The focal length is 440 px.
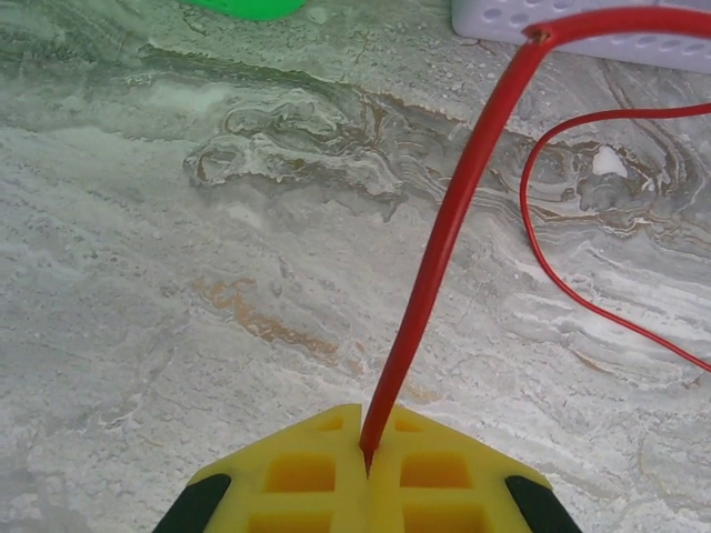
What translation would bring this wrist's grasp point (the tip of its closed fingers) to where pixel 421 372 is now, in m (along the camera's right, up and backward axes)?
(0.028, -0.015, -0.114)

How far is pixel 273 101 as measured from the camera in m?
0.217

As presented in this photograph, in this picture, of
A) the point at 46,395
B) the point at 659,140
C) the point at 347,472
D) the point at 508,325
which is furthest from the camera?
the point at 659,140

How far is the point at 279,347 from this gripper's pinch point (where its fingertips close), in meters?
0.112

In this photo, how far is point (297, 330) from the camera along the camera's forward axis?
20.1cm

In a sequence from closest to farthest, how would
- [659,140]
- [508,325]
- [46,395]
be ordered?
[46,395] < [508,325] < [659,140]

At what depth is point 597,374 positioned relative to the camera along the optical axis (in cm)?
22.2

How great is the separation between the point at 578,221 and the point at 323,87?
6.02 inches

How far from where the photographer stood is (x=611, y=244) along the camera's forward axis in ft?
0.773

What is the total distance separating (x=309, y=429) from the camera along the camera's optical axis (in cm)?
7.9

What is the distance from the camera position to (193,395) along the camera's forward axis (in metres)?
0.189

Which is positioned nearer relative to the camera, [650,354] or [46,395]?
[46,395]

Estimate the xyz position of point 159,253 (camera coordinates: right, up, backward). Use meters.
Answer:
(-0.091, 0.006, -0.196)

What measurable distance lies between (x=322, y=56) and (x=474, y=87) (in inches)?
3.30

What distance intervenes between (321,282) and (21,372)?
131 millimetres

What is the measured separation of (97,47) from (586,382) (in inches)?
11.50

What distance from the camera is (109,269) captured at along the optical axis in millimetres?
192

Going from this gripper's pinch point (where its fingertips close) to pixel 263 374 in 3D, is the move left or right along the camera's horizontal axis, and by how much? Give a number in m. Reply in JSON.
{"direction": "left", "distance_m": 0.045}

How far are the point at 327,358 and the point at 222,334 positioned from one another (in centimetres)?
4.8

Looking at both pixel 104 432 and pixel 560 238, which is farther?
pixel 560 238

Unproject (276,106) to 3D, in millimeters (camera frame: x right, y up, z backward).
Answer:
(-42, 80, -217)

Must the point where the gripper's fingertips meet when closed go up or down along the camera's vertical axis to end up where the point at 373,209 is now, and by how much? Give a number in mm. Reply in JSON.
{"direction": "up", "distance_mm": 64}

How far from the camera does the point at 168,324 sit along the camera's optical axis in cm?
19.2

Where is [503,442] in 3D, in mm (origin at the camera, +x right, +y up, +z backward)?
(69, -84, -208)

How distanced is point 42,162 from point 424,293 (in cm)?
20.8

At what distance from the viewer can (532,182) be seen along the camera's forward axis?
0.767 ft
